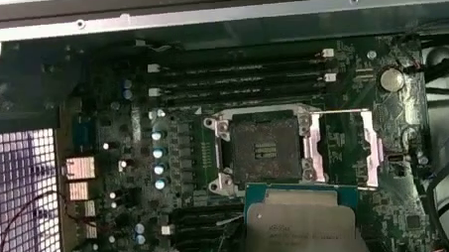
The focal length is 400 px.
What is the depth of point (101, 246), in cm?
33.4
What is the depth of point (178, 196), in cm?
33.9
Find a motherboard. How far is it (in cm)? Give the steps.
Pixel: (195, 127)
Endpoints: (95, 158), (427, 148)
Apparent size = sqrt((427 - 95)**2 + (158 - 148)**2) = 332 px
Actual size ~ 28.2 cm
Depth = focal length * actual size / apparent size = 400 * 28.2 / 332 = 34.0 cm
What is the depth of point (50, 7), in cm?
19.5
